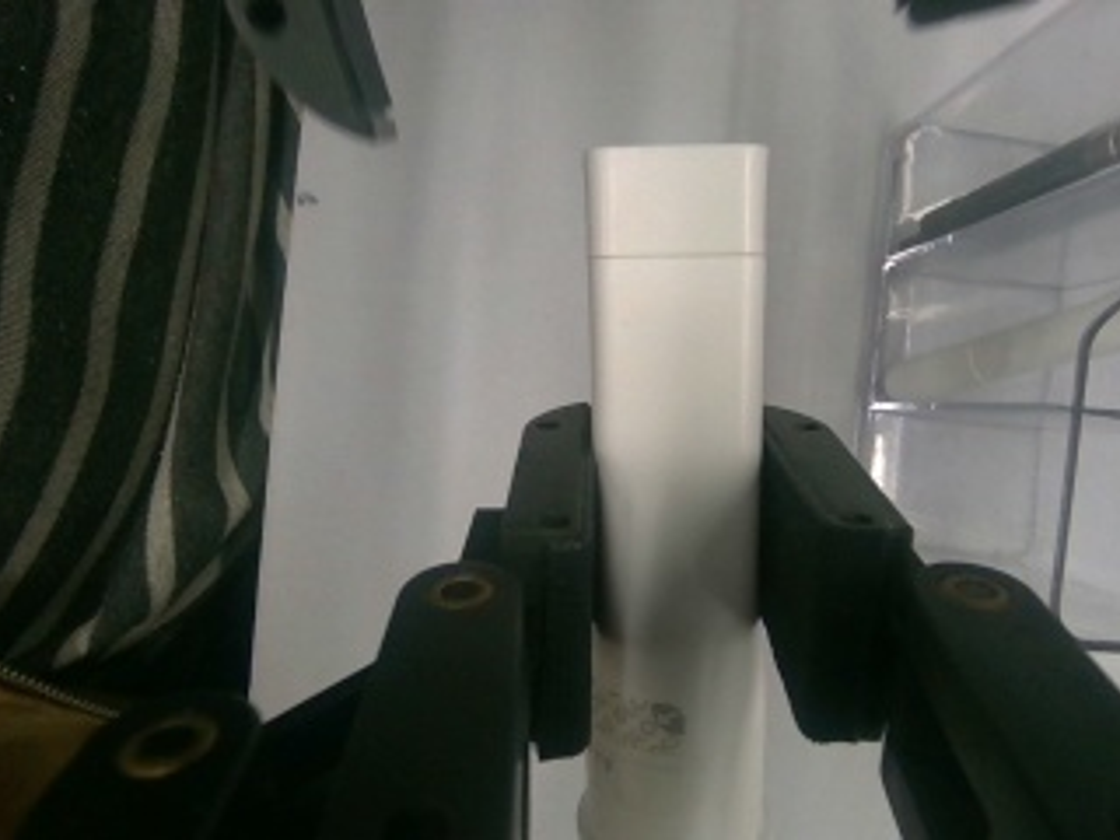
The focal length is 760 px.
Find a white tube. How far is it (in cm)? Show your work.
Location: (677, 194)
Opposite edges: (605, 493), (755, 493)
Size in the image = 755 − 605 = 150 px
Real size ≈ 1.5 cm
Distance = focal length × real size ÷ size in the image = 760 × 1.5 ÷ 150 = 7.6 cm
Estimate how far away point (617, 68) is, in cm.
21.0
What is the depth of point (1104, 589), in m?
0.232
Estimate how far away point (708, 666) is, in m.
0.079
